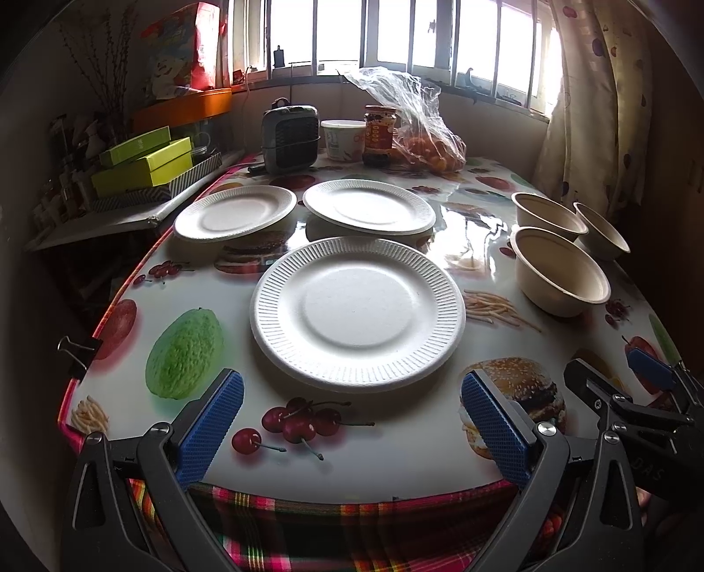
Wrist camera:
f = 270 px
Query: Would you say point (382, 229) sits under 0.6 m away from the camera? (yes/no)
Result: Yes
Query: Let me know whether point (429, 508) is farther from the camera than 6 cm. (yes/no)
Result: Yes
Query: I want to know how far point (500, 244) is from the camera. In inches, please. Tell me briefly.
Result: In camera coordinates, point (500, 244) has a depth of 12.2 in.
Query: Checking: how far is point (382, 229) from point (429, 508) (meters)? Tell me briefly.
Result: The straight-line distance between point (382, 229) and point (429, 508) is 0.257 m.
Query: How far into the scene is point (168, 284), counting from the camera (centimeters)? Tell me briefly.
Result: The range from the camera to point (168, 284) is 24.3 cm.
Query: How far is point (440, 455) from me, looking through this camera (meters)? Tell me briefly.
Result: Point (440, 455) lies at roughly 0.134 m from the camera.
